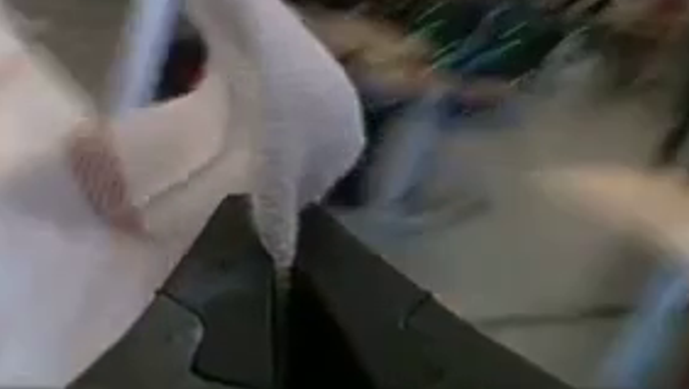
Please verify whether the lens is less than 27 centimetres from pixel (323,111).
Yes
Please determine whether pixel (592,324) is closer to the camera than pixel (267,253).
No
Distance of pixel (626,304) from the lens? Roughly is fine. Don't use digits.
Four hundred eight centimetres
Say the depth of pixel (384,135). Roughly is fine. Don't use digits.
Three hundred eighty-seven centimetres
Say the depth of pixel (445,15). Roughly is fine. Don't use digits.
Three hundred eighty-six centimetres
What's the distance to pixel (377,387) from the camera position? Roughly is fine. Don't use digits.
Seven centimetres
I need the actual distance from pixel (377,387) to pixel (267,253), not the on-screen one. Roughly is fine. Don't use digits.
Three centimetres
